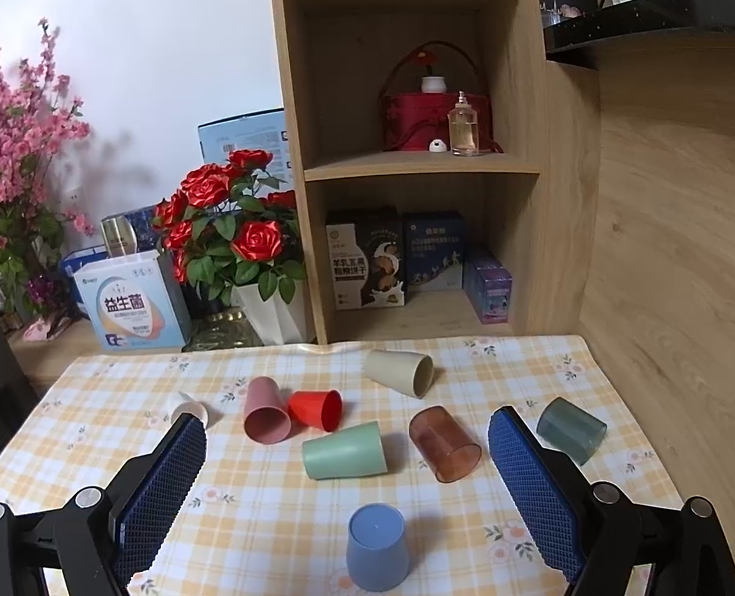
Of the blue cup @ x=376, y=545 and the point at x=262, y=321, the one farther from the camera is the point at x=262, y=321.
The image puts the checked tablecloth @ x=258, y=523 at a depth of 40.7 cm.
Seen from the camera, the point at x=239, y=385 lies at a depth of 66.5 cm.
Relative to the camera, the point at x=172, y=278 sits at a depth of 80.7 cm.
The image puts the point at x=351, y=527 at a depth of 30.7 cm.
